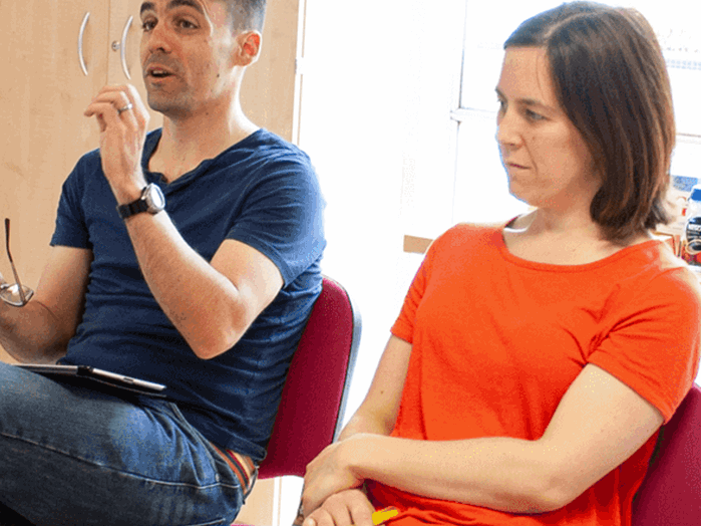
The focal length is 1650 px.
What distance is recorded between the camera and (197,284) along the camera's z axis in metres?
2.12

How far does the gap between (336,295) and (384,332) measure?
1.44 m

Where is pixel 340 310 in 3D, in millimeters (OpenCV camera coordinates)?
(-14, 66, 2267)

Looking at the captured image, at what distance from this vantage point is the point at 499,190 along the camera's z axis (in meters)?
3.75

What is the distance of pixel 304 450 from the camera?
2264 millimetres

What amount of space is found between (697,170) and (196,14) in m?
1.60

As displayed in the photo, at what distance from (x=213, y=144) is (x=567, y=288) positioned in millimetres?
692

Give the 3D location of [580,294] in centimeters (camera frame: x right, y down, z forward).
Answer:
(27, 4, 191)

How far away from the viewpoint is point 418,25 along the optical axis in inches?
147

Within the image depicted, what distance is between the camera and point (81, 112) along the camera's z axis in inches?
146

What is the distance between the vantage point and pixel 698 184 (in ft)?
10.3

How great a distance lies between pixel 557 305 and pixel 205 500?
58cm

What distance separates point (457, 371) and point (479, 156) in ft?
6.18

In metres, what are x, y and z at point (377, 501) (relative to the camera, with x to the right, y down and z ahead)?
(0.03, 0.29, 1.98)

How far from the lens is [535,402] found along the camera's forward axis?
6.25 feet

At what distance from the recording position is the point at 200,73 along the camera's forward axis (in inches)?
92.9

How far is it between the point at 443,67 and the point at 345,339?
5.45ft

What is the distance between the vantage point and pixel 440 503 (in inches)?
75.7
